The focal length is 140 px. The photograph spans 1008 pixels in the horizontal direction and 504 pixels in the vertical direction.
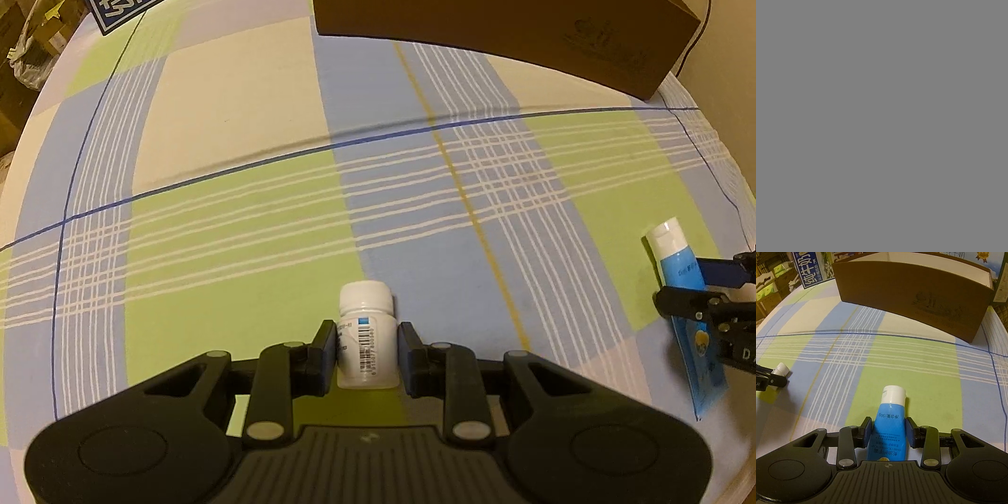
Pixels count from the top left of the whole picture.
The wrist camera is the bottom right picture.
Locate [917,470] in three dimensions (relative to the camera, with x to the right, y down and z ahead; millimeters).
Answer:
(15, 38, 50)

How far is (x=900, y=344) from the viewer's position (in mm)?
244

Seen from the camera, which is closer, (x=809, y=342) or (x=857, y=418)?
(x=857, y=418)

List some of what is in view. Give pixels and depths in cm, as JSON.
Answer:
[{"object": "blue hand-cream tube", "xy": [890, 426], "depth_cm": 12.7}, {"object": "brown cardboard box", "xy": [913, 296], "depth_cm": 23.2}]

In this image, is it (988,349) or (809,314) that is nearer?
(988,349)

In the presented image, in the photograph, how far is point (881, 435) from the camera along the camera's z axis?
12.4cm

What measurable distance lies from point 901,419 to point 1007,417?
172mm

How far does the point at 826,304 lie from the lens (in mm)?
358

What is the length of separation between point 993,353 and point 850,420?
27.8 centimetres

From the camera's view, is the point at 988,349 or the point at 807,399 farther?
the point at 988,349

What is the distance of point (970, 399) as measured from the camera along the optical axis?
0.577 feet

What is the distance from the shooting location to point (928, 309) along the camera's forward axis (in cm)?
23.6

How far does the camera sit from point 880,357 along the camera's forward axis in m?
0.232

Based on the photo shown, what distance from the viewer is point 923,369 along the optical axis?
212mm

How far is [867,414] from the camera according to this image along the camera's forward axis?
18.0cm

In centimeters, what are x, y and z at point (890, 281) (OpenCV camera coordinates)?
(1.4, -18.2, 23.0)

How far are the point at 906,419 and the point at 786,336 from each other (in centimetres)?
35.6

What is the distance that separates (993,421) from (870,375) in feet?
0.639
